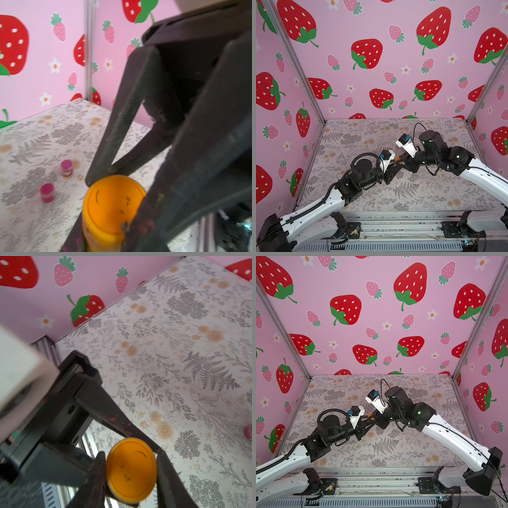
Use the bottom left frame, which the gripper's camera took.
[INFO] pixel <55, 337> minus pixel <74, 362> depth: 0.542 meters
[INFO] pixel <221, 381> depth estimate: 0.376 meters
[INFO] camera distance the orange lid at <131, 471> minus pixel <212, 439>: -0.248 meters
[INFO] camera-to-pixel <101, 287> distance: 0.593 meters
